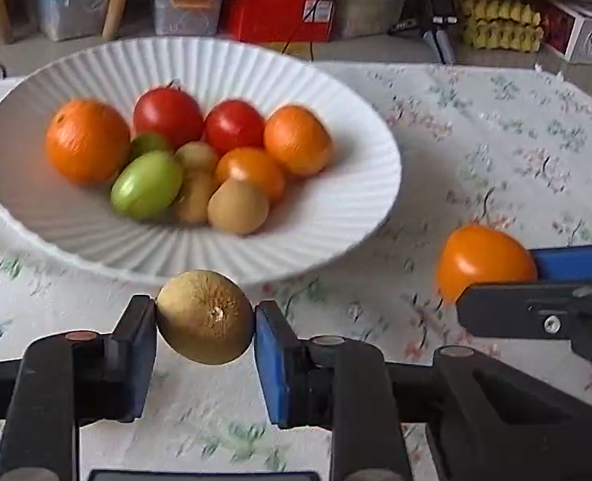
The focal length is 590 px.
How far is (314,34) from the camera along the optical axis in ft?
4.247

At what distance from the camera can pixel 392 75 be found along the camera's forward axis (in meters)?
0.470

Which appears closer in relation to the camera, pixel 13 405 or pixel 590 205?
pixel 13 405

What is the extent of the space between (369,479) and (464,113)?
0.424 m

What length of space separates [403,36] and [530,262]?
1.354m

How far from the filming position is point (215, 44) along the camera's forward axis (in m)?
0.358

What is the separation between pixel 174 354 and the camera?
0.237 meters

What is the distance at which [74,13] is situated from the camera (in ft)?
3.587

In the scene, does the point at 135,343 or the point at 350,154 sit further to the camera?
the point at 350,154

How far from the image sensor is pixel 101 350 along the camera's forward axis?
10.8 cm

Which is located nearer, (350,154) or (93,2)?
(350,154)

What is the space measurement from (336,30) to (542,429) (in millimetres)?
1373

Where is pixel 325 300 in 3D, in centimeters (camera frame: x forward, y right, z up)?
(27.2, 1.4, -2.8)

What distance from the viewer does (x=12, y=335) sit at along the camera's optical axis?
225mm

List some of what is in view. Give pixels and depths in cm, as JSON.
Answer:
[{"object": "brown fruit", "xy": [206, 318], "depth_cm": 14.6}, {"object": "white plate", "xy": [347, 222], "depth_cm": 26.0}]

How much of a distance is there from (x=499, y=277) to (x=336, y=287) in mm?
104

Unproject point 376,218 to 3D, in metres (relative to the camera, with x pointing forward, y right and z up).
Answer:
(0.255, 0.036, 0.009)

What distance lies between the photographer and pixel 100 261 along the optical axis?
0.214 meters
